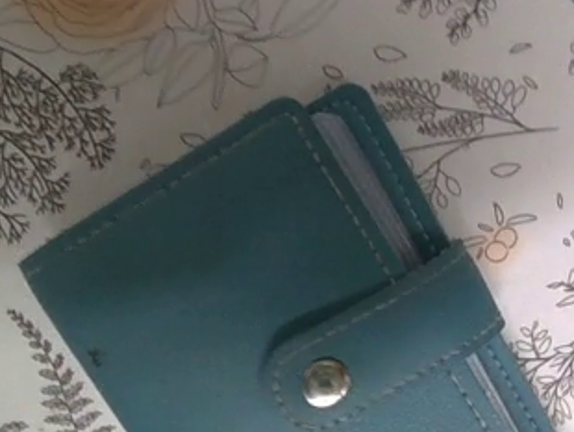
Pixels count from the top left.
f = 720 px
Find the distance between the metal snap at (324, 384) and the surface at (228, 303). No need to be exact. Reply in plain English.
Somewhere around 25 millimetres.
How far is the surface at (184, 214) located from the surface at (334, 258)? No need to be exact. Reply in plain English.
roughly 31 millimetres
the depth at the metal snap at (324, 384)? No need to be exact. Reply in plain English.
143 millimetres, roughly.
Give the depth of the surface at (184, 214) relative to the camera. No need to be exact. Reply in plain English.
It's 145 millimetres away.
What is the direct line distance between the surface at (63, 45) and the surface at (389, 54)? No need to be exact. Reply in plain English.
approx 72 millimetres
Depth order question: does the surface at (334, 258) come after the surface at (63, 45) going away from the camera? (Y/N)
N
